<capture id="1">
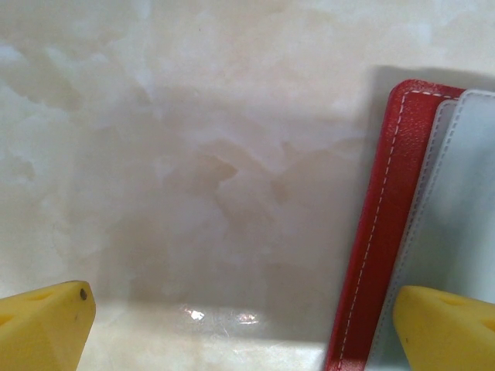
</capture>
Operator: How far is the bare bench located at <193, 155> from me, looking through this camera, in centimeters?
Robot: 10
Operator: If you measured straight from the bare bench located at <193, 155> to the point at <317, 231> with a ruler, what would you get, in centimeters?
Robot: 5
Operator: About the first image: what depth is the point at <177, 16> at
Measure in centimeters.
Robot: 9
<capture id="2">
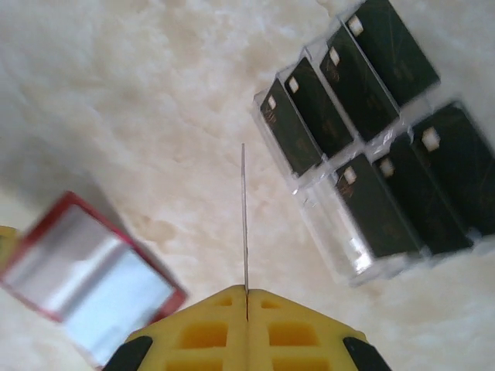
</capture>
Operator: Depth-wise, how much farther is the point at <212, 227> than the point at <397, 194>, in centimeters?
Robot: 7
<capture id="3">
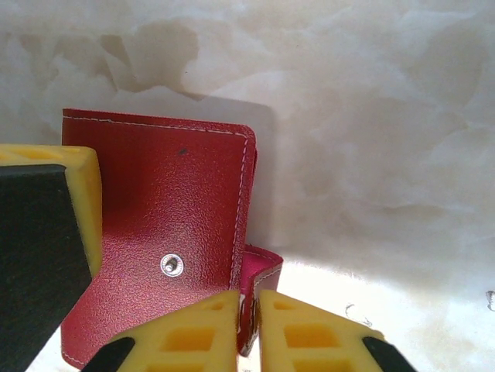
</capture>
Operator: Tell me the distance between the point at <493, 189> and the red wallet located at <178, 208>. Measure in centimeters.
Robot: 11
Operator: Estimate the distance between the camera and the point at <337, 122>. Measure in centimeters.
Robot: 11
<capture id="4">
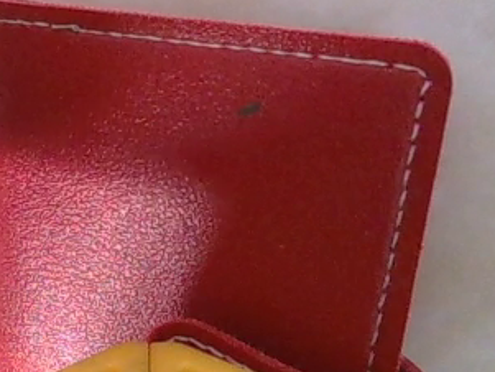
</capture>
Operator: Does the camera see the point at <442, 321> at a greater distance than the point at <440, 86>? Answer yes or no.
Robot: Yes
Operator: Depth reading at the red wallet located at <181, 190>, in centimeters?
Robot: 9
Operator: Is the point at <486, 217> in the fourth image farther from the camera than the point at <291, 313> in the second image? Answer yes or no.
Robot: Yes
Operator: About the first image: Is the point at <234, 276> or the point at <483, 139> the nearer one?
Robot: point at <483, 139>
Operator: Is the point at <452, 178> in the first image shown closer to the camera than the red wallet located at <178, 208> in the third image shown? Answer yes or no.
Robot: Yes
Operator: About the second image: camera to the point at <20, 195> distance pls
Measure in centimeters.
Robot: 32
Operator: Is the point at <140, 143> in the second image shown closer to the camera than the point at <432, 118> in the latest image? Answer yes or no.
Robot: No
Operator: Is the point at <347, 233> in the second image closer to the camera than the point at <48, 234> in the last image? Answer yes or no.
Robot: No
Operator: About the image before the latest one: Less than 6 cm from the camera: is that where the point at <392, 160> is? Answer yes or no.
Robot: No
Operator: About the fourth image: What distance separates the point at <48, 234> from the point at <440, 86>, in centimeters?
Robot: 6
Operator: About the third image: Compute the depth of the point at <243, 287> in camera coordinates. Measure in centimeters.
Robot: 11
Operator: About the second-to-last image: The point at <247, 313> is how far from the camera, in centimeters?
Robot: 9
